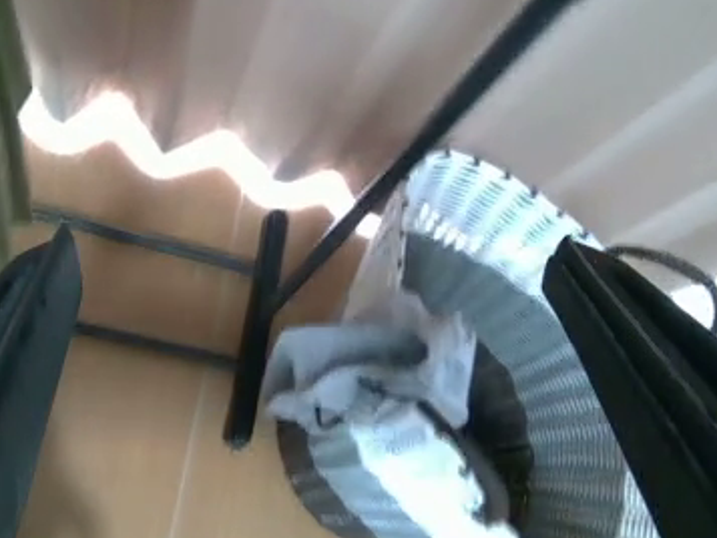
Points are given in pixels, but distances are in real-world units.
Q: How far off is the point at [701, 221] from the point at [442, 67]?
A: 52.6 centimeters
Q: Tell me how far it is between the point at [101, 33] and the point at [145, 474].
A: 62.0 centimeters
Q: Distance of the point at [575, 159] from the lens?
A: 103.2 centimeters
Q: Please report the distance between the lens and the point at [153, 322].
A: 97.1 centimeters
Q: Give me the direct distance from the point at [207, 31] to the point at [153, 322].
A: 43.0 centimeters
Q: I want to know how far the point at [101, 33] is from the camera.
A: 85.2 centimeters
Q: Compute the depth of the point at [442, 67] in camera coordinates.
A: 90.0 centimeters
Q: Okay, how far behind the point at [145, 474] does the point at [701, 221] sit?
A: 22.3 centimeters
